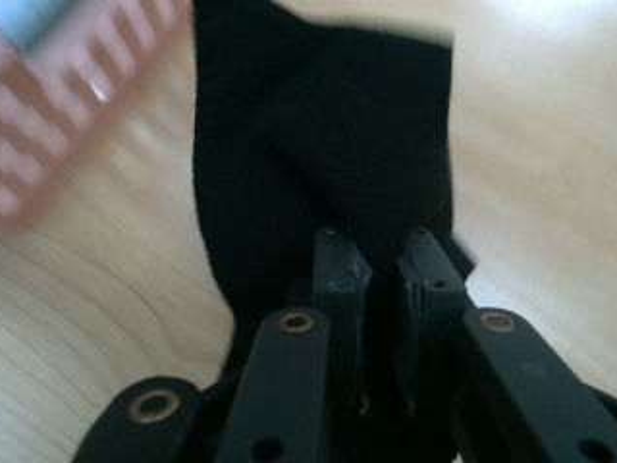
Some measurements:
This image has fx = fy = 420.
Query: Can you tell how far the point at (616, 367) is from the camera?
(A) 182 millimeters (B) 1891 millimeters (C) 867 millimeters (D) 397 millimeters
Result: A
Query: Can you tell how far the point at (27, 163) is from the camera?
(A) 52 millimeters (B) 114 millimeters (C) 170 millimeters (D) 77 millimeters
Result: C
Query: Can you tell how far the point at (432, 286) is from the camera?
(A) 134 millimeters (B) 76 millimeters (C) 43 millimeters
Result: B
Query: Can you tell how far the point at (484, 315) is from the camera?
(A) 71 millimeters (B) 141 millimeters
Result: A
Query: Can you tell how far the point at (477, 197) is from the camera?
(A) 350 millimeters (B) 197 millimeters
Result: B
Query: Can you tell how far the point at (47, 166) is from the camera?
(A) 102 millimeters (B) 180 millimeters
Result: B
